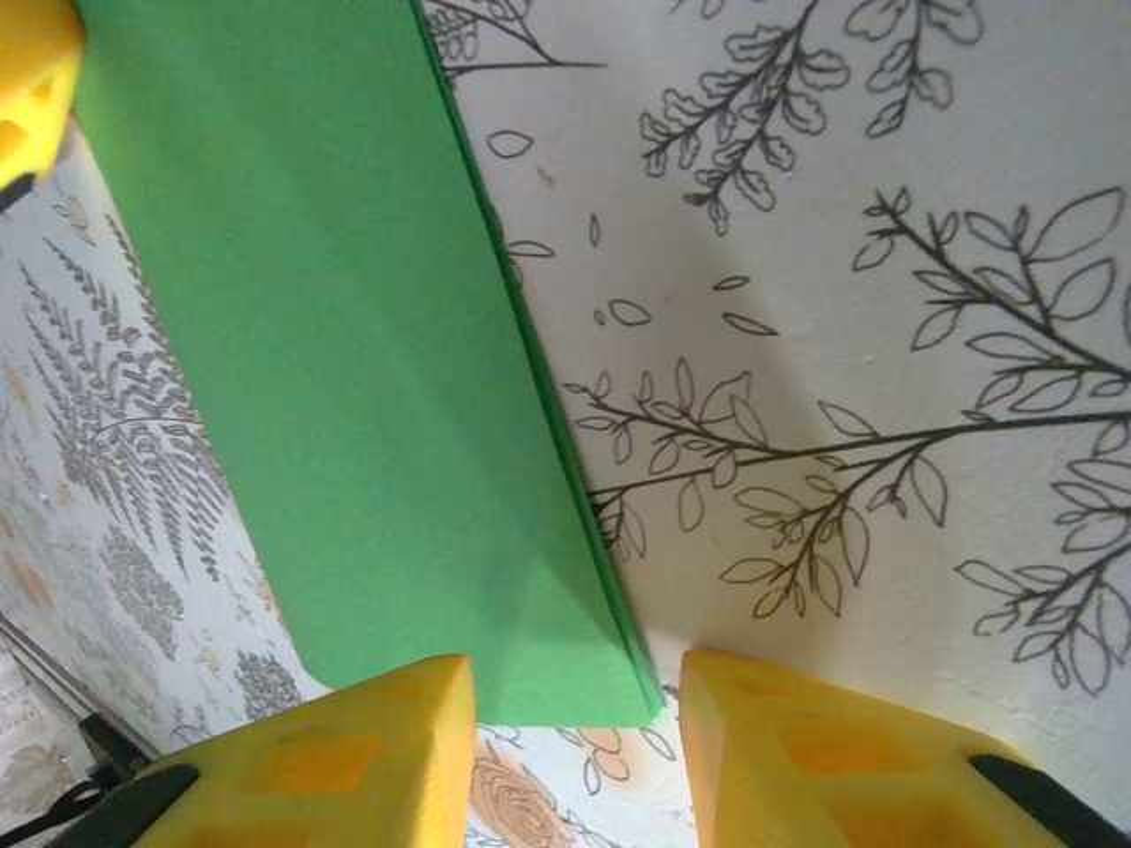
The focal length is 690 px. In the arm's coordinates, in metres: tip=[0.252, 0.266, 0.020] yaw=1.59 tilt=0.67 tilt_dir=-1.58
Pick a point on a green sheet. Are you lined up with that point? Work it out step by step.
Green sheet: pixel (280, 149)
Where the gripper would land if it went straight down: (614, 652)
Error right in the image ≈ -0.060 m
Error up in the image ≈ 0.067 m
Image right, in the arm's axes = (cos(yaw), sin(yaw)) = (cos(1.59), sin(1.59)) = (-0.019, 1.000)
Image up, in the arm's axes = (-sin(yaw), cos(yaw)) = (-1.000, -0.019)
Move = error right × image right + error up × image up = -0.060 × (-0.019, 1.000) + 0.067 × (-1.000, -0.019) = (-0.066, -0.061) m
Target = tip + move = (0.252, 0.266) + (-0.066, -0.061) = (0.186, 0.205) m
Distance to move = √((-0.066)² + (-0.061)²) = 0.090 m
Lined up (within 0.02 m)? 0.090 ≥ 0.02, so no
